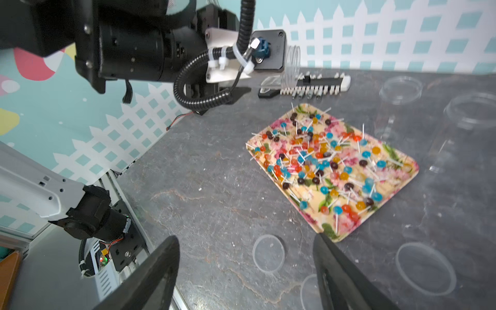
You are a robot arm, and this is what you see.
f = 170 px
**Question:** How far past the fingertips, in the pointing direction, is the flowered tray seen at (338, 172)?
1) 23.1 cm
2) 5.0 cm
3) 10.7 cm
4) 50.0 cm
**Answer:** 1

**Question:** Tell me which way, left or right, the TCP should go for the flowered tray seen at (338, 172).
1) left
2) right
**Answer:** 2

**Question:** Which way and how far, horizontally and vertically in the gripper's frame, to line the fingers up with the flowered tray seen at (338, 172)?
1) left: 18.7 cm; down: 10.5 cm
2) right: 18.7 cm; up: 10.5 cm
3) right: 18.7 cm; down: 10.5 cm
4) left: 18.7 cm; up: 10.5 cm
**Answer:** 3

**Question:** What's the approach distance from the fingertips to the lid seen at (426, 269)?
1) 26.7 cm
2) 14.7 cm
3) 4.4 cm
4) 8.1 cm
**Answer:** 4

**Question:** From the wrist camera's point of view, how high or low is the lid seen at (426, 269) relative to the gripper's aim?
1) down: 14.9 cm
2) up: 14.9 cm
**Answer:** 1

